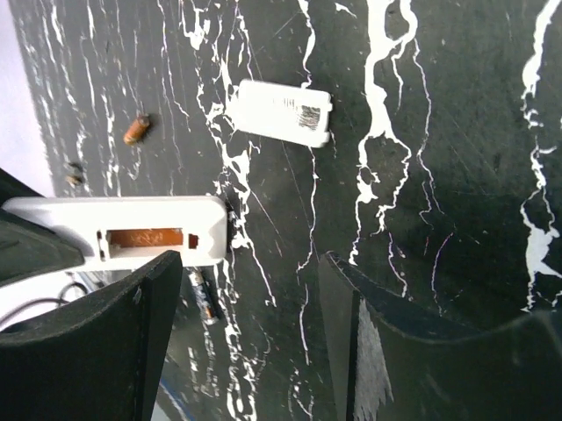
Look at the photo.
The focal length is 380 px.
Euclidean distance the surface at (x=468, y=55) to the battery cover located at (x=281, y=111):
87 mm.
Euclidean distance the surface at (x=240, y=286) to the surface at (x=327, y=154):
128 mm.
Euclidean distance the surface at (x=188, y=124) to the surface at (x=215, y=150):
35 mm.
